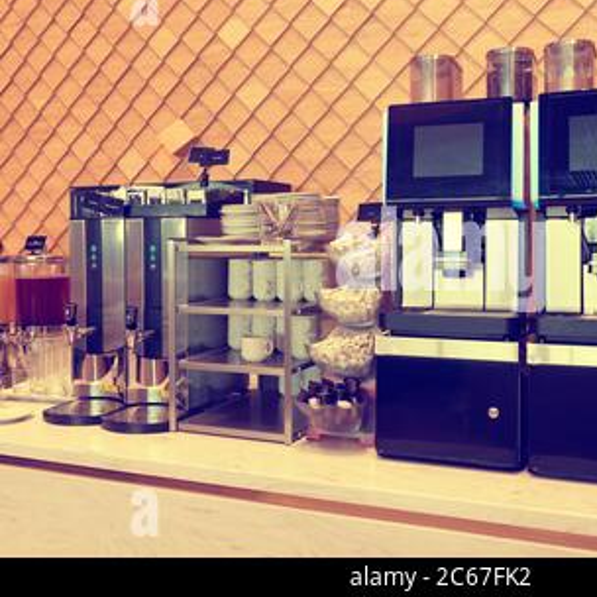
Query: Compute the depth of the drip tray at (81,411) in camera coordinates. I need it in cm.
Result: It's about 304.3 cm away.
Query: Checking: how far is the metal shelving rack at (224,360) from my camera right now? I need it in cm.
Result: Depth: 299.1 cm.
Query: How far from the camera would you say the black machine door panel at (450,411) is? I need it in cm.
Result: Somewhere near 261.0 cm.
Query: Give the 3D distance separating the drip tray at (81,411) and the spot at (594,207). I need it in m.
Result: approx 1.544 m
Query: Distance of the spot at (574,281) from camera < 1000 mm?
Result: No
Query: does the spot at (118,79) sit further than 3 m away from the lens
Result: Yes
